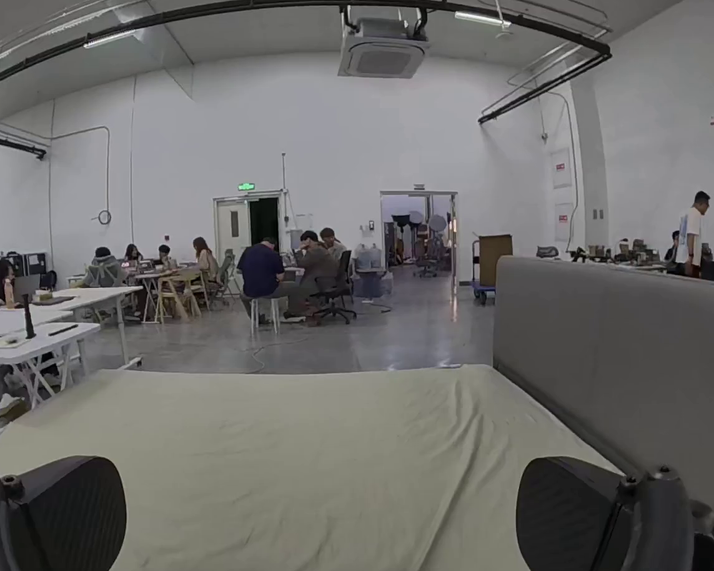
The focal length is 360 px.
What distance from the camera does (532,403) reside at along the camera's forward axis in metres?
1.164

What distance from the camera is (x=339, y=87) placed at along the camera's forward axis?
6921 mm

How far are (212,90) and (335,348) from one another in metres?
6.453

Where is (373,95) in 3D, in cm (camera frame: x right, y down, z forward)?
(44.1, -410.1, 702.2)

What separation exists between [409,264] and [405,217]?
1.078 metres

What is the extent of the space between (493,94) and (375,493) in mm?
8709

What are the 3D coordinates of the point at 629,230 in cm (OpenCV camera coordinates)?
(572.8, -114.2, 602.2)

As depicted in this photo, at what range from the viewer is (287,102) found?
6854 millimetres

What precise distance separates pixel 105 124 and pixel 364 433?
9.050 meters

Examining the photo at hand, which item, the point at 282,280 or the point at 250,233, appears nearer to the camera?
the point at 282,280

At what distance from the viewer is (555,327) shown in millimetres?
1104

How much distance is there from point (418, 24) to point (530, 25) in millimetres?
1389

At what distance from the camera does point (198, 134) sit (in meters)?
6.722

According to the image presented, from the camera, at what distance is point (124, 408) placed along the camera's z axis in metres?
1.119

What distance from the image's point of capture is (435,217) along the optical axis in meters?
7.812

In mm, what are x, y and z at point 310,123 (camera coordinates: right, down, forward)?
(-920, -3433, 6969)

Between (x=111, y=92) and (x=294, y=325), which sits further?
(x=111, y=92)

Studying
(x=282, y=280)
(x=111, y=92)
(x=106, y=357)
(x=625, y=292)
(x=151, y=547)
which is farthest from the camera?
(x=111, y=92)

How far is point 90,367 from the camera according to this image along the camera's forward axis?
2.768m

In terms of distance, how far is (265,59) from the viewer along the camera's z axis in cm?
665.2

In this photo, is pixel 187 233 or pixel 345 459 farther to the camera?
pixel 187 233

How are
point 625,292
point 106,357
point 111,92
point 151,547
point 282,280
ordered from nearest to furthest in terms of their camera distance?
1. point 151,547
2. point 625,292
3. point 106,357
4. point 282,280
5. point 111,92

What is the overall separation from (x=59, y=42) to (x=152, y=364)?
6.103 metres
